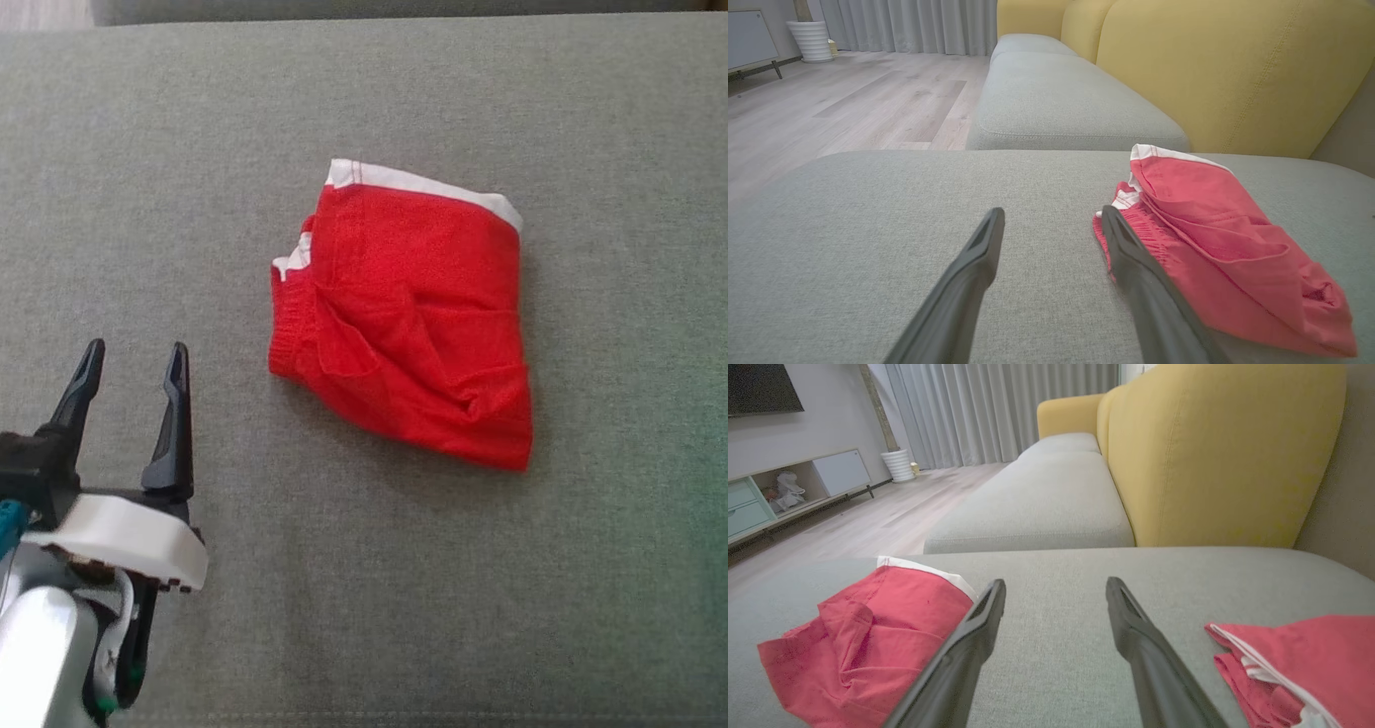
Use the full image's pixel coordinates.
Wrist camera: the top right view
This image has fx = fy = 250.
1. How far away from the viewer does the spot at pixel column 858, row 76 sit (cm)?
207.9 centimeters.
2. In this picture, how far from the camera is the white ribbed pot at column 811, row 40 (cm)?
It's about 232.4 centimeters away.
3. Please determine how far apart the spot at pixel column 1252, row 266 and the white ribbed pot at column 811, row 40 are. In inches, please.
Around 145.4 inches, point to point.
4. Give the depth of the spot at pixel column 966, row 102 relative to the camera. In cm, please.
Approximately 171.3 centimeters.
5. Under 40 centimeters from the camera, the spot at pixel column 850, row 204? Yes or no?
yes
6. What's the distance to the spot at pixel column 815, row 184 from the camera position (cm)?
Looks like 29.5 centimeters.
